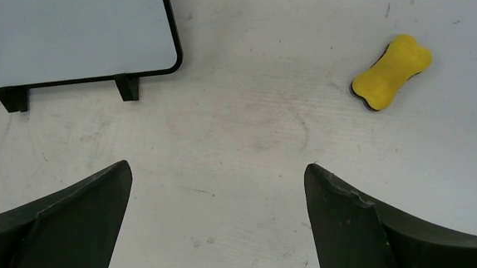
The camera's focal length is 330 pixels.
Estimate the yellow eraser at (391,72)'s real width, not how big it looks in the image.
1. 1.5 cm
2. 7.3 cm
3. 3.3 cm
3
What is the length of the yellow eraser at (391,72) at its widest or tallest, whichever is longer?
1. 3.3 cm
2. 7.2 cm
2
From the whiteboard at (56,4), how far is the yellow eraser at (391,72)?
1. 3.9 cm
2. 32.5 cm
3. 16.0 cm
4. 7.9 cm
2
